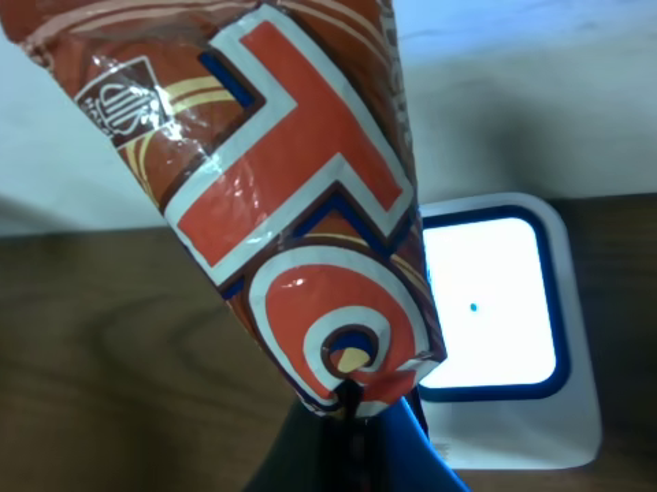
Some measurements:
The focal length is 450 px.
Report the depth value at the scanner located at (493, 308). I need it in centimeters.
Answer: 19.9 cm
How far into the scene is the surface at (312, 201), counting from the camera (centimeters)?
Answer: 6.6 cm
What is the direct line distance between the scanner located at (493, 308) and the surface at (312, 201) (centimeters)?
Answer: 15.7 cm
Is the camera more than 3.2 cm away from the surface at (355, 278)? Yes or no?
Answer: Yes
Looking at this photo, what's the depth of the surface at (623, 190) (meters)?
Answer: 0.278 m
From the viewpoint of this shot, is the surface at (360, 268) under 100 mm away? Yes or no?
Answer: Yes
